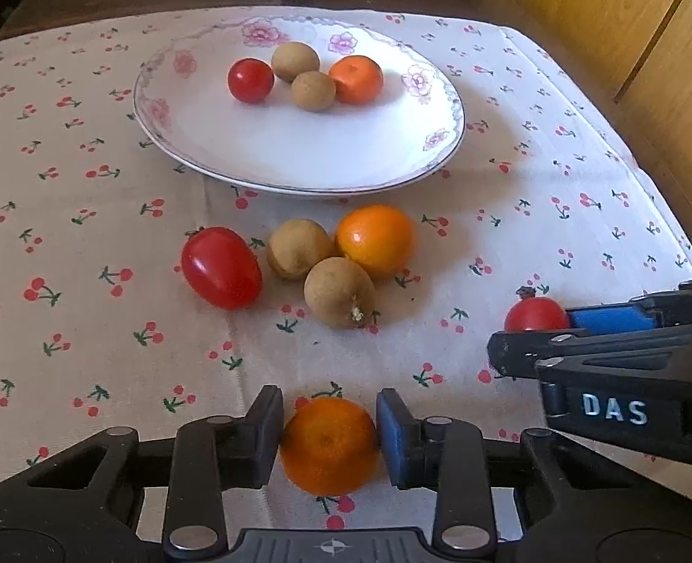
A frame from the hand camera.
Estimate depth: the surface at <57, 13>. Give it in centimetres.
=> 31.8 cm.
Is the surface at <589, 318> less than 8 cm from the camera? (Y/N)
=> N.
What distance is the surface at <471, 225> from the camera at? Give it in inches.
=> 9.7 in.
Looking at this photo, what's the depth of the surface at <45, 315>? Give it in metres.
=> 0.169 m.
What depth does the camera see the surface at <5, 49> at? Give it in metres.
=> 0.282 m.
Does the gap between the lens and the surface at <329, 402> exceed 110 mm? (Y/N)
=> Y.
